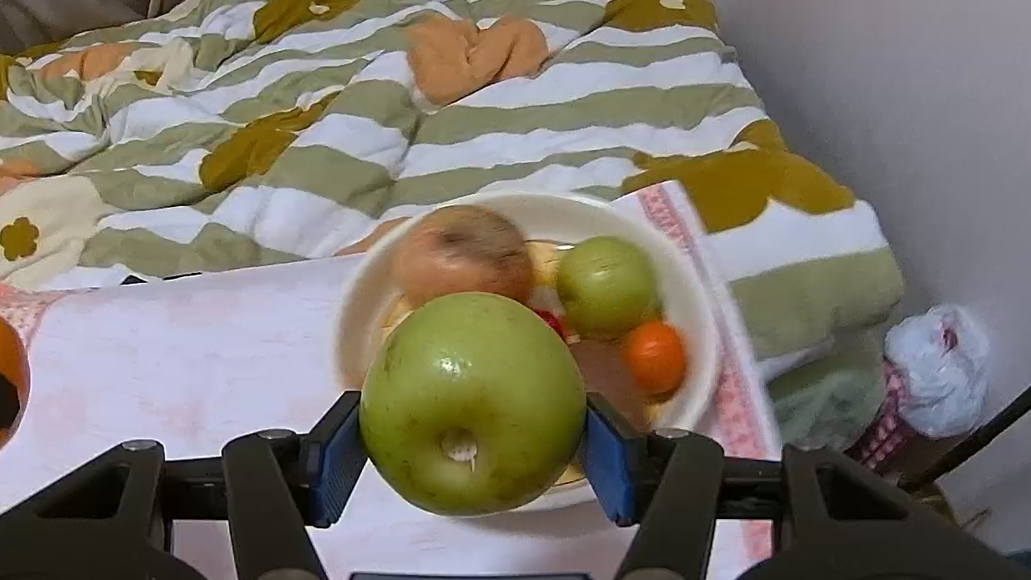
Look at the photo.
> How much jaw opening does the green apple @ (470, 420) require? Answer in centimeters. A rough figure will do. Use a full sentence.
Measured across, the green apple @ (470, 420) comes to 5 cm.
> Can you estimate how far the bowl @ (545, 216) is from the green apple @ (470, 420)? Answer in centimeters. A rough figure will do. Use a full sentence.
The distance from the green apple @ (470, 420) to the bowl @ (545, 216) is 28 cm.
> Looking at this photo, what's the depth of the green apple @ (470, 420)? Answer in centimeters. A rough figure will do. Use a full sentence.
Seen from the camera, the green apple @ (470, 420) lies at a depth of 11 cm.
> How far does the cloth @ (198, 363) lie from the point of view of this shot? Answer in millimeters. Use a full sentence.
Measured from the camera, the cloth @ (198, 363) is 355 mm away.
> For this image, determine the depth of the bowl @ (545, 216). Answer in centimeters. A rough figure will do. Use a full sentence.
From where the picture was taken, the bowl @ (545, 216) is about 38 cm away.
